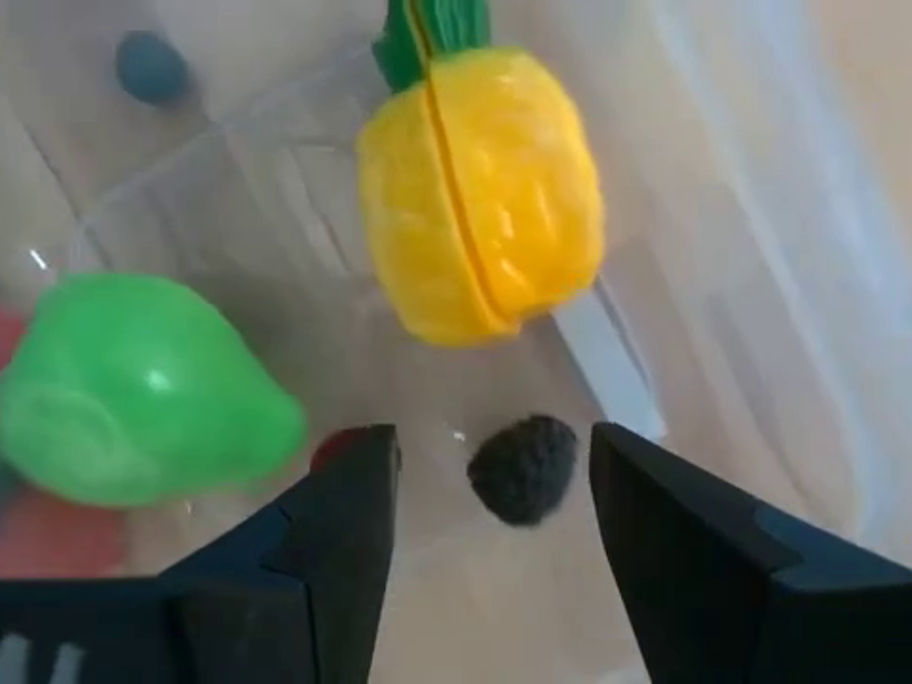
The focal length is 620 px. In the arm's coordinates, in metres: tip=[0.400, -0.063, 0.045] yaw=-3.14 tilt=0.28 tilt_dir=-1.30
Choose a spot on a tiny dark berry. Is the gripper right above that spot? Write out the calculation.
Tiny dark berry: pixel (521, 466)
Going straight down, the gripper lands at: (494, 399)
Offset right in the picture ≈ 0.007 m
Offset up in the picture ≈ -0.015 m
Picture right, in the arm's axes = (cos(yaw), sin(yaw)) = (cos(-3.14), sin(-3.14)) = (-1.000, -0.002)
Picture up, in the arm's axes = (-sin(yaw), cos(yaw)) = (0.002, -1.000)
Move = offset right × picture right + offset up × picture up = 0.007 × (-1.000, -0.002) + (-0.015) × (0.002, -1.000) = (-0.007, 0.015) m
Goal = tip + move = (0.400, -0.063) + (-0.007, 0.015) = (0.393, -0.048) m
Distance to move = √((-0.007)² + 0.015²) = 0.017 m
Lined up (within 0.02 m)? 0.017 < 0.02, so yes
